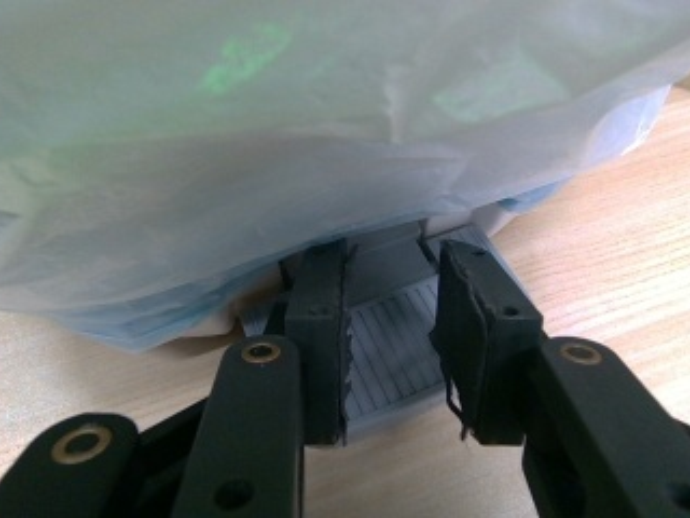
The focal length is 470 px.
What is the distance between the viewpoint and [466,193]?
93 mm

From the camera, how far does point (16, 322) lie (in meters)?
0.126

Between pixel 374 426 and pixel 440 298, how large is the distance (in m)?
0.029

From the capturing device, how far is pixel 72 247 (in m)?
0.070

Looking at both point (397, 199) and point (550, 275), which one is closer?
point (397, 199)

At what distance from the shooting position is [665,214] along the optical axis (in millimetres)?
162

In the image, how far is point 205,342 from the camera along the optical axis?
0.352 feet

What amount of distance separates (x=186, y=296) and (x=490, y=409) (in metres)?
0.061

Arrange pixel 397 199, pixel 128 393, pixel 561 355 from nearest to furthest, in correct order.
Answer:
1. pixel 561 355
2. pixel 397 199
3. pixel 128 393

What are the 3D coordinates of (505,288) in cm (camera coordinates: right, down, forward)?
(2.8, 0.5, 8.0)

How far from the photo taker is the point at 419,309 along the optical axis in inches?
4.26

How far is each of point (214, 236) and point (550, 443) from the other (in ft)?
0.199

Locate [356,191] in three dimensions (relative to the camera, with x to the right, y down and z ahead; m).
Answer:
(0.002, -0.012, 0.082)

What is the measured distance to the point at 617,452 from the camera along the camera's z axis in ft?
0.160

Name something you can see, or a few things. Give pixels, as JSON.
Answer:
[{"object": "white bag", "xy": [274, 139]}]

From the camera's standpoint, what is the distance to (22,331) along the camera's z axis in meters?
0.124

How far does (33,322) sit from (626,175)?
202mm

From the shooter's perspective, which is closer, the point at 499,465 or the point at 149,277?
the point at 149,277
